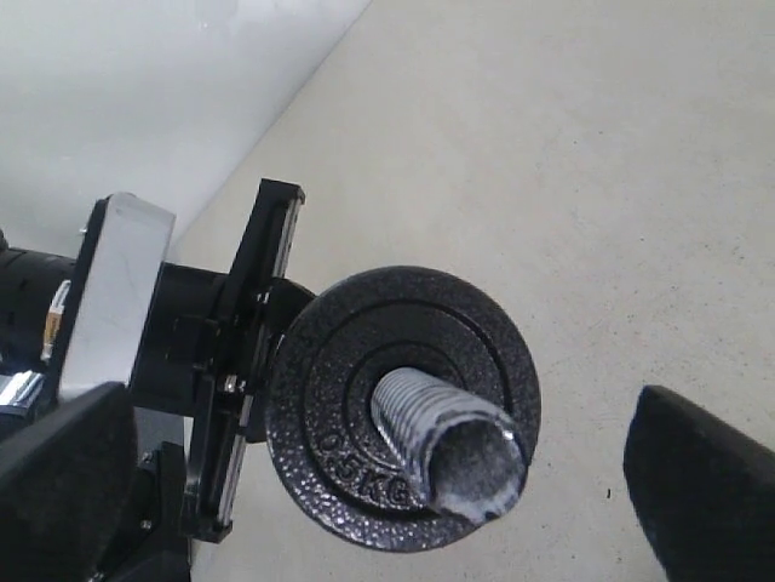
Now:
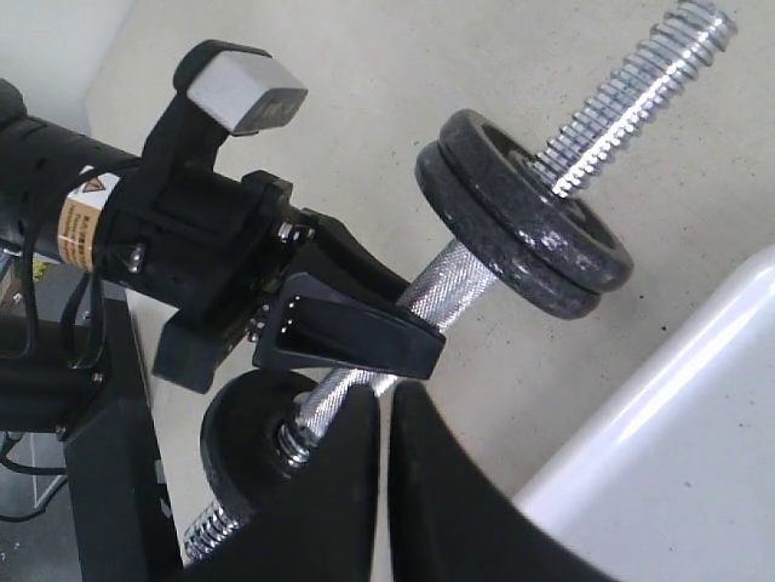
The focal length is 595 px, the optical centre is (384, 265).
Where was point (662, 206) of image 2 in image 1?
hidden
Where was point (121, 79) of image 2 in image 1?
[213, 233]
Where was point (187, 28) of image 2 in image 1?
hidden
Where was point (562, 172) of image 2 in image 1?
moved
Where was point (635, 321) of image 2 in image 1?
hidden
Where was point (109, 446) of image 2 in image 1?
out of view
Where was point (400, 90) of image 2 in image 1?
[473, 282]
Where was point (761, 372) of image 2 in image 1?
out of view
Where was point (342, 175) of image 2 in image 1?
hidden
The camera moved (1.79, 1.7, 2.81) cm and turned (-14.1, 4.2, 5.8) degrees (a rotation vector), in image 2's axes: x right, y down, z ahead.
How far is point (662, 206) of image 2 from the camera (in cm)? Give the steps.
Same point in image 1: hidden, so can't triangulate
Depth by eye ≈ 25.5 cm
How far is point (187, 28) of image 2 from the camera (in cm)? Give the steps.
Same point in image 1: hidden, so can't triangulate
Depth by eye ≈ 65.9 cm
